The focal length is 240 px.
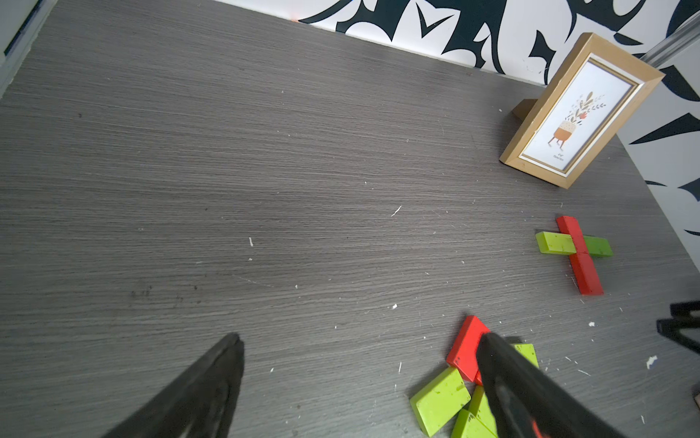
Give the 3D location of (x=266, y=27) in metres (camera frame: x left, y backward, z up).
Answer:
(0.153, -0.414, 0.290)

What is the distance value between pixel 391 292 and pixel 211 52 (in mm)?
406

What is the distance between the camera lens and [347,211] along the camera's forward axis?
31.7 cm

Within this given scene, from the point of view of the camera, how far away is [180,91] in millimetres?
317

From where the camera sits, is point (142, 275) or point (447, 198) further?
point (447, 198)

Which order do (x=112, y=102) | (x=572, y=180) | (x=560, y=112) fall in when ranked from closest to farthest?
1. (x=112, y=102)
2. (x=560, y=112)
3. (x=572, y=180)

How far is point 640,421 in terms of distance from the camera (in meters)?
0.32

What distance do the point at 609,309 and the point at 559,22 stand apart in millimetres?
552

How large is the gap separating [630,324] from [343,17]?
694 mm

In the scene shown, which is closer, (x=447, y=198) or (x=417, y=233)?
(x=417, y=233)

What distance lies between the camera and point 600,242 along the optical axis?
16.65 inches

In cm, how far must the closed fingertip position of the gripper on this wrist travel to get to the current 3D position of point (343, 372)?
18.1

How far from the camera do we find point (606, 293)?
39.5 centimetres

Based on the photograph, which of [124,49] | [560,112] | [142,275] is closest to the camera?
[142,275]

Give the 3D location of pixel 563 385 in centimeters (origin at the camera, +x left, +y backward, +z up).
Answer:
(-26.3, -30.9, -20.8)

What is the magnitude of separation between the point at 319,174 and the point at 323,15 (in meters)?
0.33

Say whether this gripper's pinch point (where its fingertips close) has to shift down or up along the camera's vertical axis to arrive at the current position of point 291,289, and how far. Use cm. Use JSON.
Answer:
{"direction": "down", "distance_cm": 2.9}

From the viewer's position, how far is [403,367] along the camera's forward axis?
0.864 feet

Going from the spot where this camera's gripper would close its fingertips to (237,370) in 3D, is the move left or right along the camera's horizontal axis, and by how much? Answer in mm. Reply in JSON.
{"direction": "left", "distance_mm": 46}

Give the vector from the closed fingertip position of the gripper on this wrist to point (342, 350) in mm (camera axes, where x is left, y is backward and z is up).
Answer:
(14, -157, -85)

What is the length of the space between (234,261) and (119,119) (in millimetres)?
208

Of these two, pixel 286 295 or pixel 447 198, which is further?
pixel 447 198

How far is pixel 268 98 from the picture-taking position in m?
0.35

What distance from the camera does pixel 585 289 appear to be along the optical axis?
0.37m

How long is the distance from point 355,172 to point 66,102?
0.34m

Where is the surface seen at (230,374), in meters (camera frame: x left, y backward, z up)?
(0.045, -0.088, -0.055)

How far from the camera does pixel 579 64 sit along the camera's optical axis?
359 millimetres
